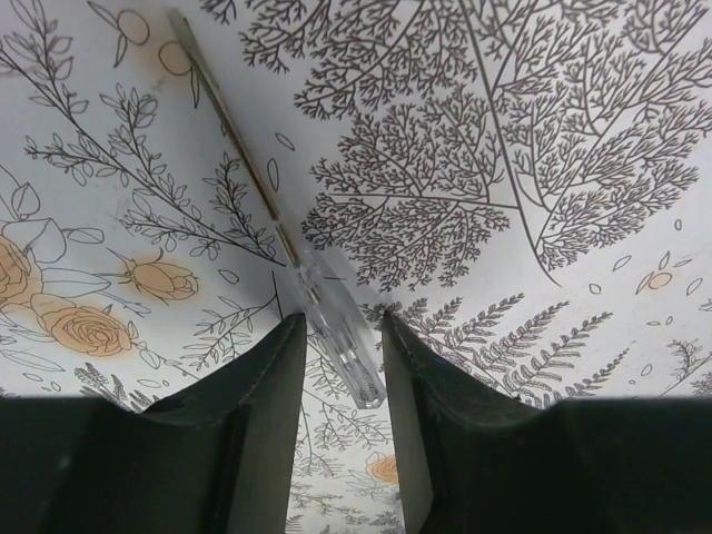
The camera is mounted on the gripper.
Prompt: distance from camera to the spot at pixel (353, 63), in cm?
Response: It's about 9.3 cm away.

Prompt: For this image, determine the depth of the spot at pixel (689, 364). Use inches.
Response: Estimated at 7.1 in.

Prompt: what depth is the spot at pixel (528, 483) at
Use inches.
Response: Roughly 1.2 in from the viewpoint.

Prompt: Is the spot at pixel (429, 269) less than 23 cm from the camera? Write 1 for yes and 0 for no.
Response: 1

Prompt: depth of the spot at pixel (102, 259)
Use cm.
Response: Depth: 12.7 cm.

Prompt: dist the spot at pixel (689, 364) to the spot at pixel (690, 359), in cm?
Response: approx 0.3 cm

